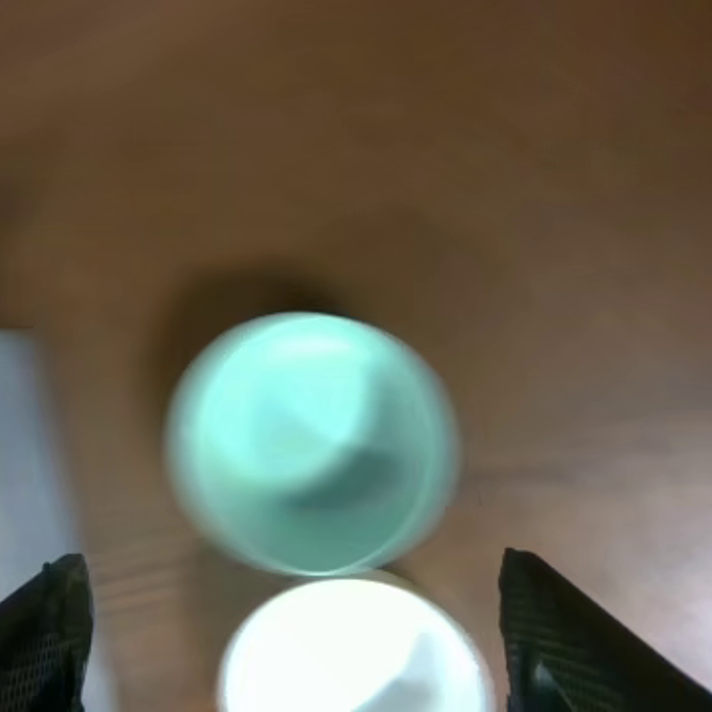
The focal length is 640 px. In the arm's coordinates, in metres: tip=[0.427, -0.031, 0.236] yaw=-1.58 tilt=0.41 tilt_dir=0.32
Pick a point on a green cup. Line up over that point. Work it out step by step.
Green cup: pixel (311, 418)
Going straight down, the gripper lands at: (348, 403)
Gap right in the image: about -0.019 m
Gap up in the image: about -0.008 m
Image right, in the arm's axes = (cos(yaw), sin(yaw)) = (cos(-1.58), sin(-1.58)) = (-0.009, -1.000)
Image up, in the arm's axes = (-sin(yaw), cos(yaw)) = (1.000, -0.009)
Move = gap right * image right + gap up * image up = -0.019 * (-0.009, -1.000) + (-0.008) * (1.000, -0.009) = (-0.008, 0.019) m
Goal = tip + move = (0.427, -0.031) + (-0.008, 0.019) = (0.419, -0.012) m
Length of the move = sqrt((-0.008)^2 + 0.019^2) = 0.021 m
Lined up to begin with (within 0.02 m)? 0.021 >= 0.02, so no
